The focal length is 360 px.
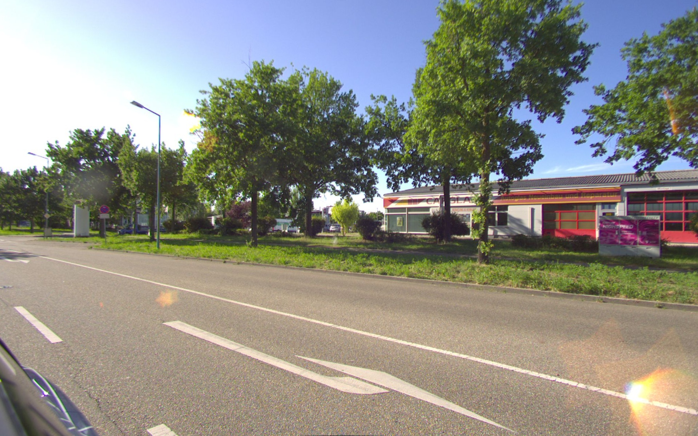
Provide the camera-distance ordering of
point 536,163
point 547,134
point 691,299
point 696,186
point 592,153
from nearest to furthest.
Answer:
point 691,299, point 547,134, point 592,153, point 536,163, point 696,186

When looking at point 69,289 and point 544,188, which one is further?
point 544,188

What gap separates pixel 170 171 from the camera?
2710cm

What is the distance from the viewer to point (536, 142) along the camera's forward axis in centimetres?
1154

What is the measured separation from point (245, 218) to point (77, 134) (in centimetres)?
3035

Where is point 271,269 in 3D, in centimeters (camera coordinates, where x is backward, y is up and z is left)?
(-1452, -204, 291)

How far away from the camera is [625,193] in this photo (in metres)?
25.1

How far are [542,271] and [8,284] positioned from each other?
14172 mm

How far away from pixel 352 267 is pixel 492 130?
6.32 metres

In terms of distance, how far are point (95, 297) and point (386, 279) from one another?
7.56 m

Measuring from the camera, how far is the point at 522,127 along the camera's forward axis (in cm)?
1063

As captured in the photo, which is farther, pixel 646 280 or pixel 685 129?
pixel 685 129

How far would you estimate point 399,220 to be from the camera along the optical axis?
3641 cm

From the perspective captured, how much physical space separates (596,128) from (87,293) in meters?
20.1

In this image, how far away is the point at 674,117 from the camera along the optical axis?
523 inches

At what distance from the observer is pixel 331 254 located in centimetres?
1594

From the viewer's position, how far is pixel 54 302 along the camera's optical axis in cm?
711

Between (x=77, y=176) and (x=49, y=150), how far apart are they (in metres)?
5.24

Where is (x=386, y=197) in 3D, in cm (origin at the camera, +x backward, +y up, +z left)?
(-3717, 191, -437)

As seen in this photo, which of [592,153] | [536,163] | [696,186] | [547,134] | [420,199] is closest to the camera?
[547,134]

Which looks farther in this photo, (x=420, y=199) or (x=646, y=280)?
(x=420, y=199)

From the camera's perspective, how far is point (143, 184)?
85.1 feet

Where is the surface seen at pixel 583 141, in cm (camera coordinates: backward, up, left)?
(-1730, 351, -1145)
